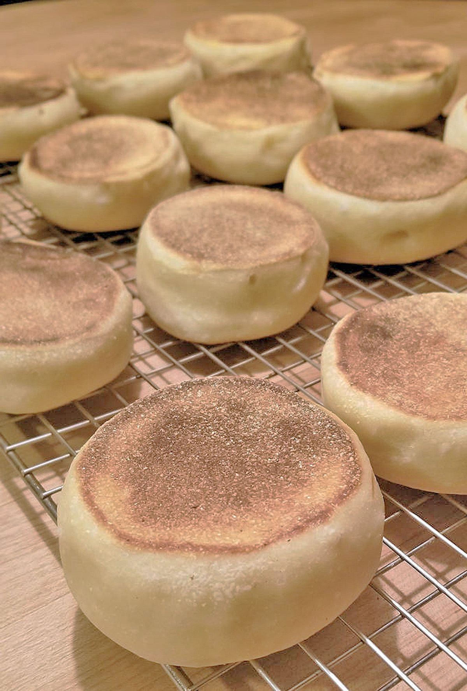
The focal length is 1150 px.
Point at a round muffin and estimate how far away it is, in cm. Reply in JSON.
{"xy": [218, 523], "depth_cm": 31.0}
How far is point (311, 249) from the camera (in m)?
0.431
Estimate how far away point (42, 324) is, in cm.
39.7
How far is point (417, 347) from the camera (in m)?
0.379
